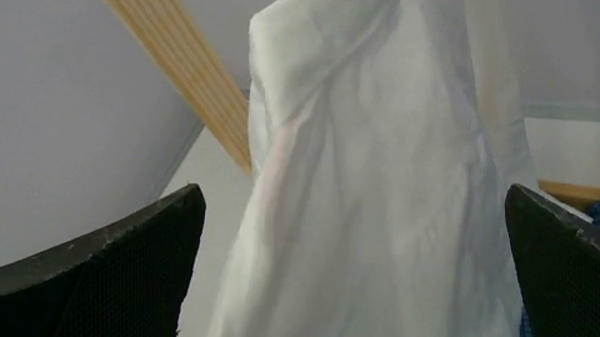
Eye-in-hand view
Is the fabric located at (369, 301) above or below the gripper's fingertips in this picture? In the picture, the fabric located at (369, 301) is below the gripper's fingertips.
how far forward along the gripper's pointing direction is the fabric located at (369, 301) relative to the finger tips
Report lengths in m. Looks like 0.009 m.
